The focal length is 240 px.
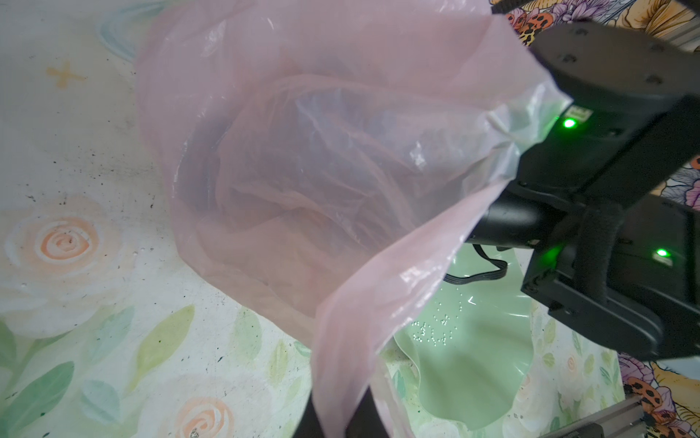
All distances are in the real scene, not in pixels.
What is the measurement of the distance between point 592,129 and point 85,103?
1.120ft

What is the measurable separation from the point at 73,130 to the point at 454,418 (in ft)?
1.39

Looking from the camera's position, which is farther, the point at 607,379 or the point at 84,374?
the point at 607,379

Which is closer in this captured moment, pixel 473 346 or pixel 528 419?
pixel 473 346

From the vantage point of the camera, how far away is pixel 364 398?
6.7 cm

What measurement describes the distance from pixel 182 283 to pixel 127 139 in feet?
0.43

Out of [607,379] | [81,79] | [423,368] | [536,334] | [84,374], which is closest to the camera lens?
[84,374]

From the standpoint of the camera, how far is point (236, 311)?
235 millimetres

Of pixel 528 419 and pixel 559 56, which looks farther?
pixel 528 419

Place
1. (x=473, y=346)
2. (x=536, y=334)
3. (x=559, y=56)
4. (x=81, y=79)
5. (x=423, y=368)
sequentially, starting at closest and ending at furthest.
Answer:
(x=559, y=56) → (x=81, y=79) → (x=423, y=368) → (x=473, y=346) → (x=536, y=334)

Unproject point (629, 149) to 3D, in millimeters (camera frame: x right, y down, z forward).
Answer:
(106, -21, 90)

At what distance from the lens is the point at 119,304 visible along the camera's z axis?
0.20 m

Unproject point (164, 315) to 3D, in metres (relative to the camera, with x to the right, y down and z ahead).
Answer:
(-0.151, 0.084, 0.211)

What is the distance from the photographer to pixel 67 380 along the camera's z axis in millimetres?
180

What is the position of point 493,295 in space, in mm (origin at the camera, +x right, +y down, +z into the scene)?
(215, 111, 346)

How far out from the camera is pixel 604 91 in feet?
0.27

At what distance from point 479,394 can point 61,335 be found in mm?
398

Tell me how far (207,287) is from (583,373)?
67.7 cm

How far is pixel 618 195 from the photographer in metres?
0.10

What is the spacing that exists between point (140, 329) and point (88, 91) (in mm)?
198

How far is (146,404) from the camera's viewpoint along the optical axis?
0.20 meters

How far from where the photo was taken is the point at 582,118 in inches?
3.40

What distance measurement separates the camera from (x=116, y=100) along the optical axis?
223 millimetres
